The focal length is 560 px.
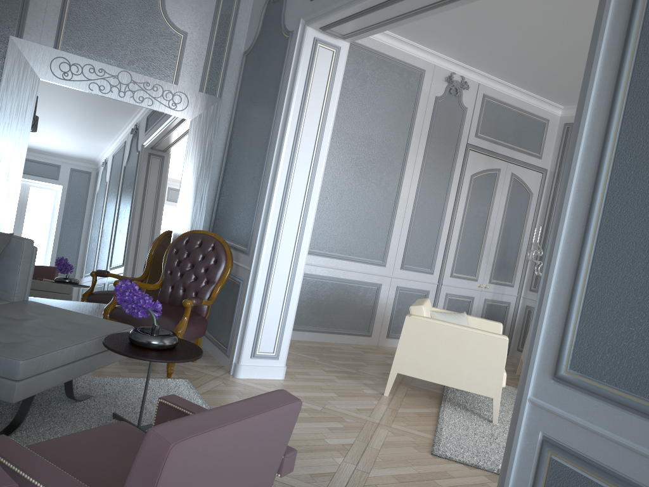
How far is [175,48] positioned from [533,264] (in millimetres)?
4261

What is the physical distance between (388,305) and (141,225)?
2.43m

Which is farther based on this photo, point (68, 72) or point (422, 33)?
point (422, 33)

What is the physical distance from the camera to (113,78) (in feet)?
12.4

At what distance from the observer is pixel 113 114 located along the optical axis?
3803 mm

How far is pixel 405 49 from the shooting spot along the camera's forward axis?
16.4 feet

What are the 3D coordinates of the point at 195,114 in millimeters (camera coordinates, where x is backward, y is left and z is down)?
(-4079, 936, -865)

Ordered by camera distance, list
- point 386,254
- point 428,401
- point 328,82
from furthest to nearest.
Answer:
point 386,254, point 428,401, point 328,82

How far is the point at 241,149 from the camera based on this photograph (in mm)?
3972

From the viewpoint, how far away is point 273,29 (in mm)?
3819

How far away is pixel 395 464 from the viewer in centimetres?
263

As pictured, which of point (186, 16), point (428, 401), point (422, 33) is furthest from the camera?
point (422, 33)

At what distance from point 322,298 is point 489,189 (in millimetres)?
2147

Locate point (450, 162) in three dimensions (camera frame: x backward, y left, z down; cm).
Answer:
(-543, -122, -69)

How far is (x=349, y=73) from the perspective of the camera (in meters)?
4.76

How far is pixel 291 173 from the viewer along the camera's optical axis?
3458 millimetres

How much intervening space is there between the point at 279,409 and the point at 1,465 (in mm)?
569

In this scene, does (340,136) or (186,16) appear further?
(340,136)

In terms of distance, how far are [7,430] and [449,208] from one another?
4.25m

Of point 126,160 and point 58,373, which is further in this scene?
point 126,160

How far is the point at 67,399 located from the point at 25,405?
36cm

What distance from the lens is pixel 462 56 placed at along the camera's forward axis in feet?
16.6

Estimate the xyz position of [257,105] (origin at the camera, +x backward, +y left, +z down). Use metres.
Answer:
(-3.85, 0.46, -0.88)
